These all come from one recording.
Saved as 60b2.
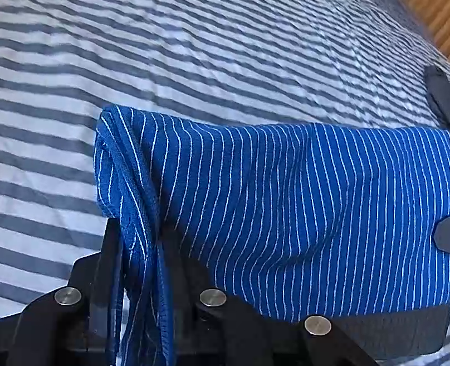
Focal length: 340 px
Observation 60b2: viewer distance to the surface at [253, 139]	0.151 metres
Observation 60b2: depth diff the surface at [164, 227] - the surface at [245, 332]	0.042 metres
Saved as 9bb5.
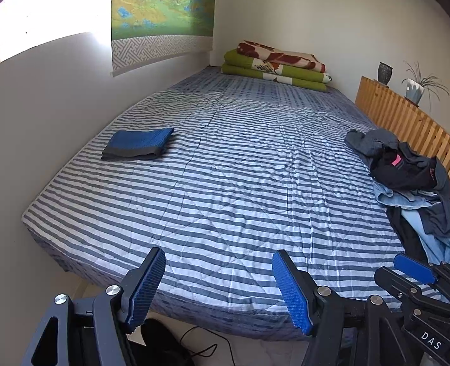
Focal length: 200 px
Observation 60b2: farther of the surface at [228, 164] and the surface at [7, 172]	the surface at [7, 172]
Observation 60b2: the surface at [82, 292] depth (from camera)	0.078 metres
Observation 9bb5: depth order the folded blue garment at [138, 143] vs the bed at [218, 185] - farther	the folded blue garment
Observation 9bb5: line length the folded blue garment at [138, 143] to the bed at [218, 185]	0.281 metres
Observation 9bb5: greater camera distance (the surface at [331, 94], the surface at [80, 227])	the surface at [331, 94]
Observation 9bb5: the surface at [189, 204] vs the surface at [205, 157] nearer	the surface at [189, 204]
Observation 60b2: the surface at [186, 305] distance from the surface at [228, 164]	0.072 metres
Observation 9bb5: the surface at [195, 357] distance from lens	0.453 metres
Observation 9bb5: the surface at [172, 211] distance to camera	0.374 metres
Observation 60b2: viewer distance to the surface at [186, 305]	0.080 metres
